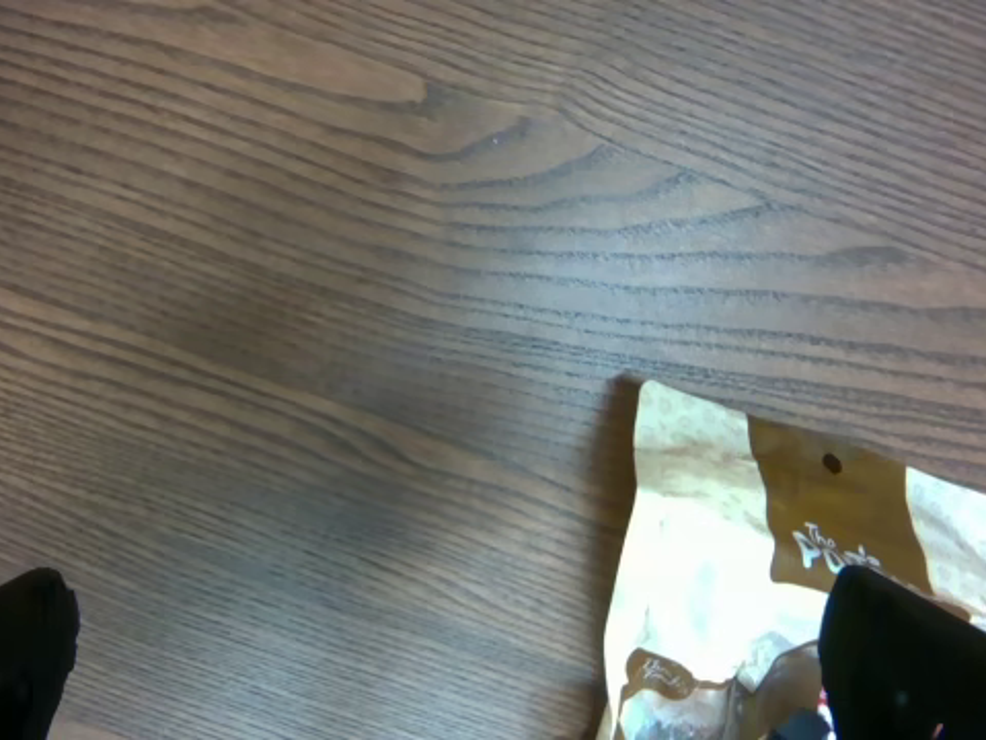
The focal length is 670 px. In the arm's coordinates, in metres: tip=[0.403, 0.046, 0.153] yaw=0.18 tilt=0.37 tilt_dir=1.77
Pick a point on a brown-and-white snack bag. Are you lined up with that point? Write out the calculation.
Brown-and-white snack bag: pixel (771, 504)
Spot straight below the gripper: (431, 421)
Offset right in the picture: about 0.115 m
Offset up in the picture: about -0.021 m
Picture right, in the arm's axes = (cos(yaw), sin(yaw)) = (cos(0.18), sin(0.18)) = (0.984, 0.179)
Picture up, in the arm's axes = (-sin(yaw), cos(yaw)) = (-0.179, 0.984)
Move = offset right * picture right + offset up * picture up = 0.115 * (0.984, 0.179) + (-0.021) * (-0.179, 0.984) = (0.117, 0.000) m
New position = tip + move = (0.403, 0.046) + (0.117, 0.000) = (0.520, 0.046) m
Length of the move = sqrt(0.117^2 + 0.000^2) = 0.117 m
Lined up (within 0.02 m)? 0.117 >= 0.02, so no
